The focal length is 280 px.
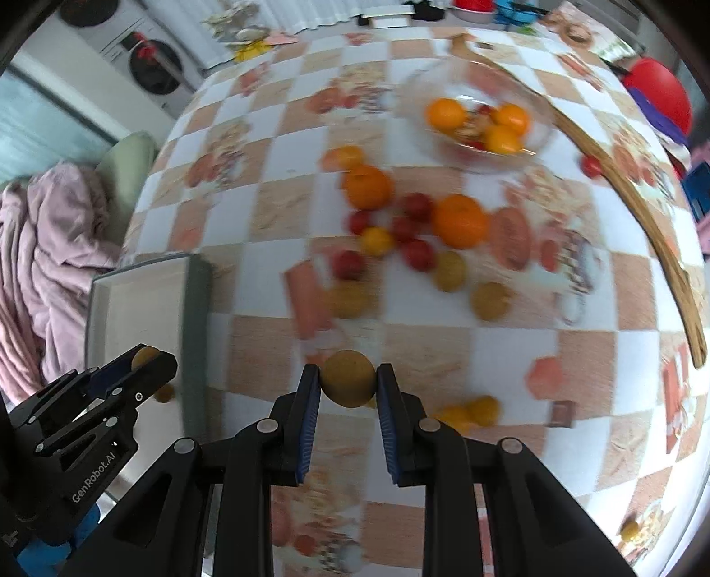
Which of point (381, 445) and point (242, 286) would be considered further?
point (242, 286)

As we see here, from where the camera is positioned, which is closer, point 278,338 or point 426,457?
point 426,457

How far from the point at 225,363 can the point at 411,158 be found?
0.24m

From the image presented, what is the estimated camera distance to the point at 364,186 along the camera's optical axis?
18.8cm

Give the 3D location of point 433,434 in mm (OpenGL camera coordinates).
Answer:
(23, -41, -68)

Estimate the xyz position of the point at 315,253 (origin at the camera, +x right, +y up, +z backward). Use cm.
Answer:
(-3.0, 2.8, -21.5)

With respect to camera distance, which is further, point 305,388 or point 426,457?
point 305,388

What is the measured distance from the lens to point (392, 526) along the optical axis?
0.15 m

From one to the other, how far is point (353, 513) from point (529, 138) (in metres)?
0.33

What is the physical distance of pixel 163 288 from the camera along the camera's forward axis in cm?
24.5

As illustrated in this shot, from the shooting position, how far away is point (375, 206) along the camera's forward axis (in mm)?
197

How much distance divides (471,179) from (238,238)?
0.21 meters

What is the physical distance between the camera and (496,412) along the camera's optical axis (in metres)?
0.14

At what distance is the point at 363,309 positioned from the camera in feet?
0.59

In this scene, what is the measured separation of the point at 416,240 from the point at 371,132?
130 mm

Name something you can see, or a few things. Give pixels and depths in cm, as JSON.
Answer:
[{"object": "checkered tablecloth", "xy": [579, 357], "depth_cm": 14.7}]

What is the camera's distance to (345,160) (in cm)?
21.4

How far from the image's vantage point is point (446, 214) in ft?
0.55
